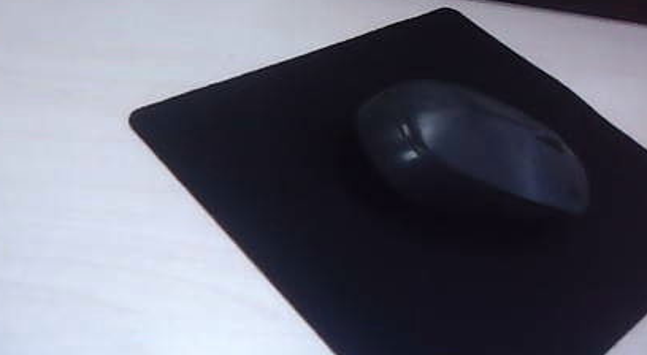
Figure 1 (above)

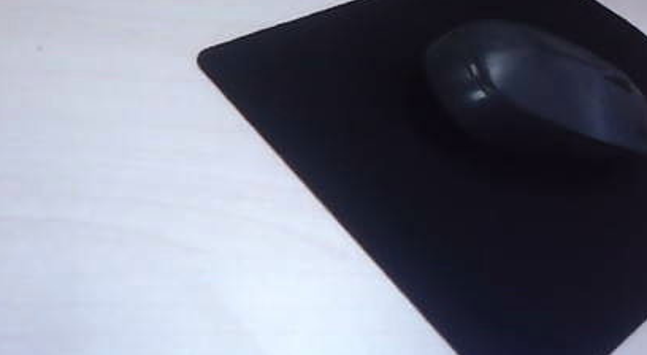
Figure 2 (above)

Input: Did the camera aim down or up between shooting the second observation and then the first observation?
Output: up
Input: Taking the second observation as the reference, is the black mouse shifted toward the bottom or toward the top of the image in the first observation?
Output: toward the bottom
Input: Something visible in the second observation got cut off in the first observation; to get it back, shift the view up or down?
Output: down
